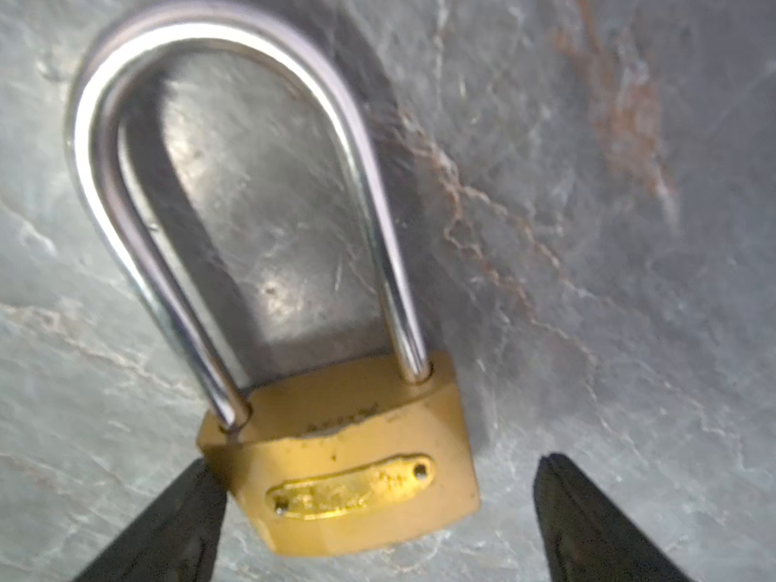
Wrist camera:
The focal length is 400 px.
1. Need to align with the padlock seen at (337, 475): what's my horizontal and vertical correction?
left 7 mm / up 10 mm
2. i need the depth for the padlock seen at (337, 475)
about 85 mm
